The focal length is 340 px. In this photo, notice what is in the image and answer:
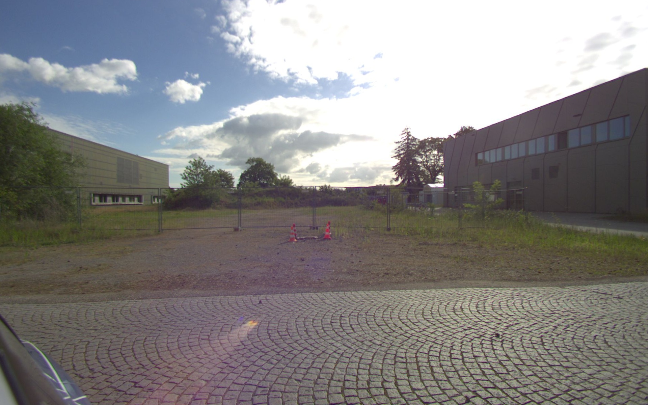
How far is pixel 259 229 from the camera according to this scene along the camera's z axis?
54.3 ft

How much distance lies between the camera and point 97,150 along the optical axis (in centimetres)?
5251

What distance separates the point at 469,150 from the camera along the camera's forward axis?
44.9 metres

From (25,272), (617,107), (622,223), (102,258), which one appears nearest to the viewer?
(25,272)

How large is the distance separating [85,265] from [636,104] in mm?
32756

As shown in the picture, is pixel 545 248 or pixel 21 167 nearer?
pixel 545 248

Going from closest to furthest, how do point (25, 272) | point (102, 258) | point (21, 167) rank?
point (25, 272), point (102, 258), point (21, 167)

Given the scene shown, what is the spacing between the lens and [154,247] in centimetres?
1074

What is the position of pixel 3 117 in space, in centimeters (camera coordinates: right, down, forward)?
(-1611, -415, 1721)

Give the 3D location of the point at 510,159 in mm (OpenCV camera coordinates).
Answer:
(21107, -4508, 37090)

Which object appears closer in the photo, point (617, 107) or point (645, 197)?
point (645, 197)

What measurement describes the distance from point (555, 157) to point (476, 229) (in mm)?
21800

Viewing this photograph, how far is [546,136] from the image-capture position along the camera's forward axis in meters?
32.0

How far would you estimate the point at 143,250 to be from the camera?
10103 mm

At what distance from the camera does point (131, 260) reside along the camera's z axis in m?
8.43

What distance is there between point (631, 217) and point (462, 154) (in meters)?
28.1

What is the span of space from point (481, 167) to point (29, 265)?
44.1m

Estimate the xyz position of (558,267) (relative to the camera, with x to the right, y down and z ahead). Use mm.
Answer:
(5192, 1396, 7314)

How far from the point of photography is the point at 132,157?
212 ft

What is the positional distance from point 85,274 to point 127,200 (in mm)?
63739

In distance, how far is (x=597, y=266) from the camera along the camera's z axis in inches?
292

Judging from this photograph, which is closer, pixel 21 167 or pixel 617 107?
pixel 21 167

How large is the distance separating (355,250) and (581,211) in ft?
91.0
